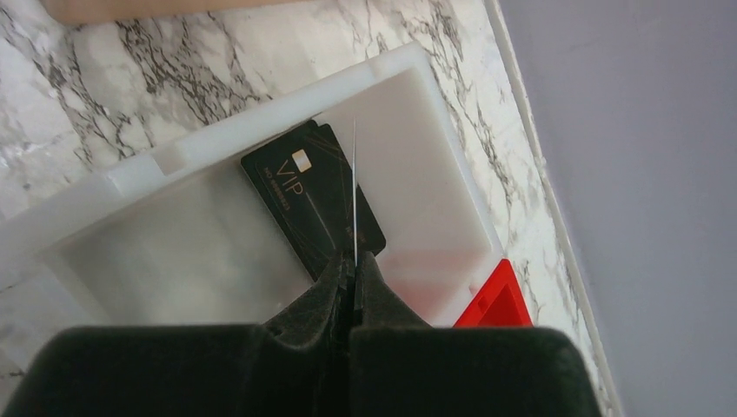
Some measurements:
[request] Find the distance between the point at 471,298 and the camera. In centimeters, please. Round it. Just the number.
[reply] 18
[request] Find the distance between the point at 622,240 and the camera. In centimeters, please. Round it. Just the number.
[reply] 42
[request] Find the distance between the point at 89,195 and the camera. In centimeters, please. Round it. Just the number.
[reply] 9
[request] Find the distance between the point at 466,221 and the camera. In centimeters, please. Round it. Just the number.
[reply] 19
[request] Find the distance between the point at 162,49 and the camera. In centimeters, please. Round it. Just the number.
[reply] 17
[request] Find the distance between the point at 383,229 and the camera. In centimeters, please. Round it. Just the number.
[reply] 24
